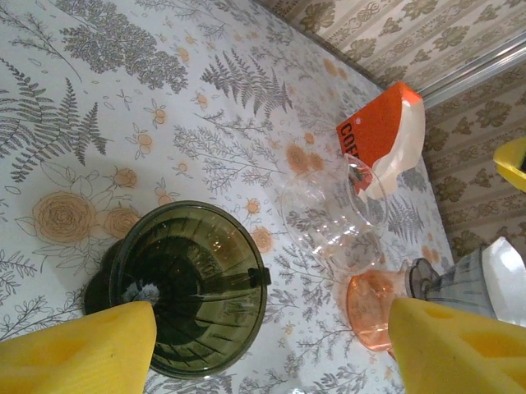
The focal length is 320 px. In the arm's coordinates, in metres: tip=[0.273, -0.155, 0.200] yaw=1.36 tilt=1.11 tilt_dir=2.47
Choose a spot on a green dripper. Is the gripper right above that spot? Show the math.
Green dripper: pixel (185, 287)
Where the gripper would land: (91, 342)
Gap right in the picture ≈ 0.056 m
Gap up in the picture ≈ 0.042 m
Picture right, in the arm's axes = (cos(yaw), sin(yaw)) = (cos(1.36), sin(1.36)) = (0.209, 0.978)
Picture up, in the arm's axes = (-sin(yaw), cos(yaw)) = (-0.978, 0.209)
Move = gap right × picture right + gap up × picture up = 0.056 × (0.209, 0.978) + 0.042 × (-0.978, 0.209) = (-0.029, 0.064) m
Goal = tip + move = (0.273, -0.155) + (-0.029, 0.064) = (0.244, -0.091) m
Length of the move = √((-0.029)² + 0.064²) = 0.070 m
Lined up (within 0.02 m)? 0.070 ≥ 0.02, so no
